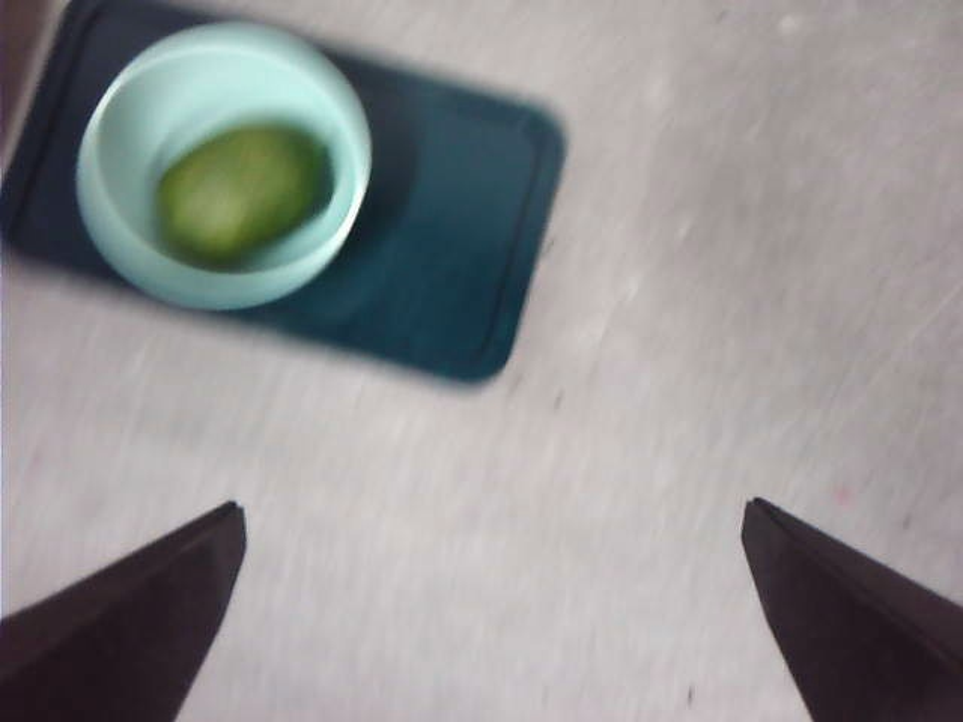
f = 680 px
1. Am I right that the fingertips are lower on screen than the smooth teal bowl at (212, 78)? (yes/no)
yes
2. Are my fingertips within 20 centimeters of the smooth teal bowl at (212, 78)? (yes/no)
no
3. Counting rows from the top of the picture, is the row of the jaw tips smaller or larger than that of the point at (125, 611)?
smaller
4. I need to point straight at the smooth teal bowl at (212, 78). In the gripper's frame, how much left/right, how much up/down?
left: 12.8 centimeters / up: 7.9 centimeters
